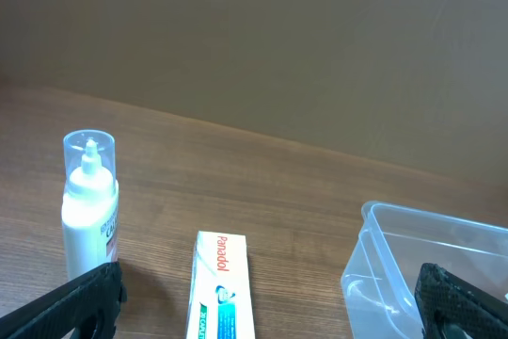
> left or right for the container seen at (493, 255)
Right.
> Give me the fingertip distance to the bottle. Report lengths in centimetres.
15.7 centimetres.
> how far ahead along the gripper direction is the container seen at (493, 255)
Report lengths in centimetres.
18.4 centimetres.
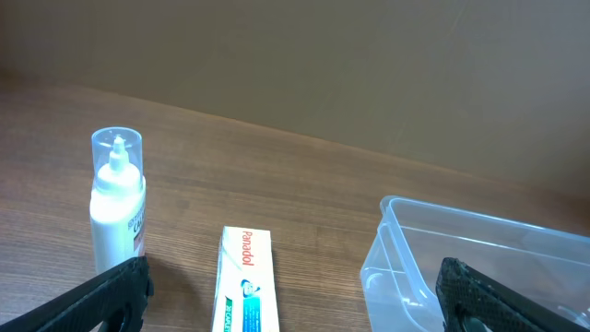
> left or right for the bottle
Left.
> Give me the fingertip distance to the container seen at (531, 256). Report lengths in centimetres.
36.5 centimetres.
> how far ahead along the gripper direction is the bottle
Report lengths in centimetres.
9.8 centimetres.
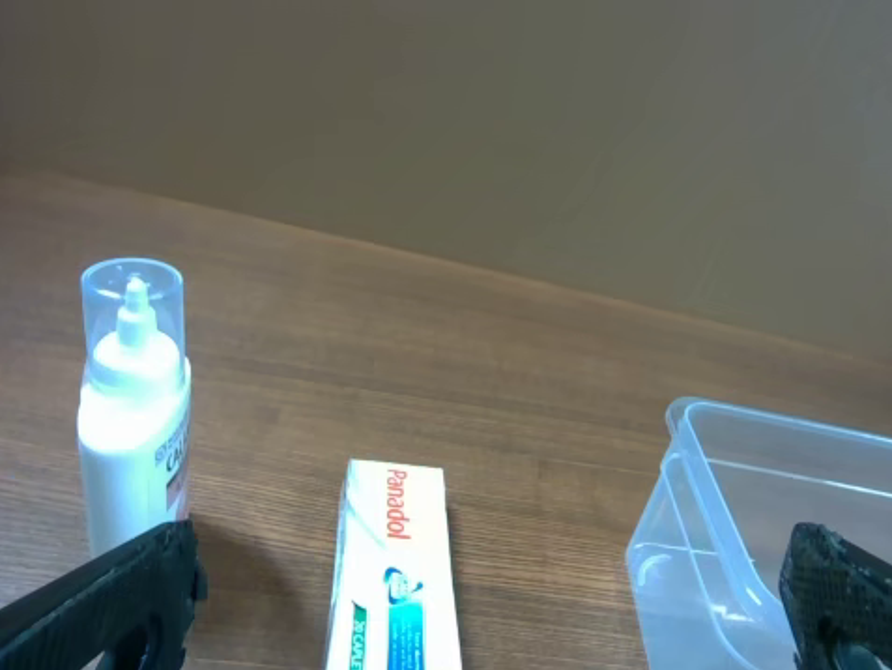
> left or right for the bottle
Left.
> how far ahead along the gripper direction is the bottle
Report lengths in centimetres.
9.8 centimetres.
